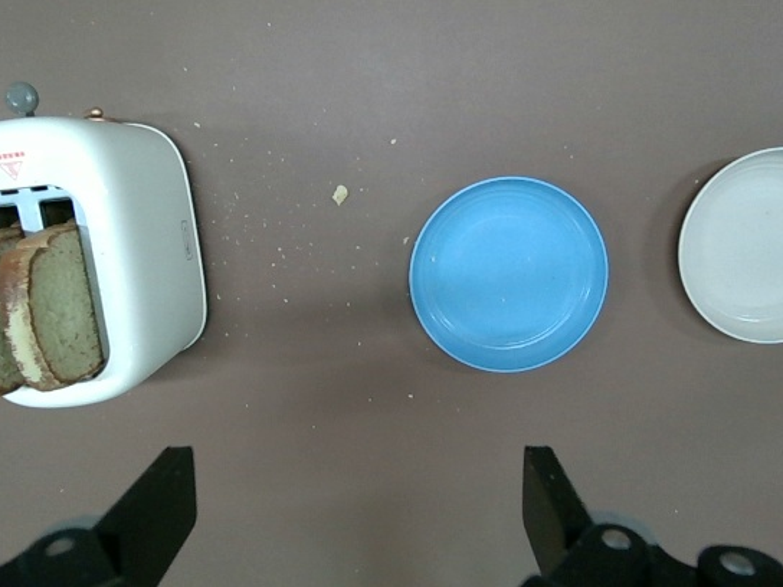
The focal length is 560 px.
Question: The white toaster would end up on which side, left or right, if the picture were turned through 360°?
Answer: left

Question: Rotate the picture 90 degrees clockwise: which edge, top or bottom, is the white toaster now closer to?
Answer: top

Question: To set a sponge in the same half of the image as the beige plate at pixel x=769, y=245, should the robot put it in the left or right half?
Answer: right

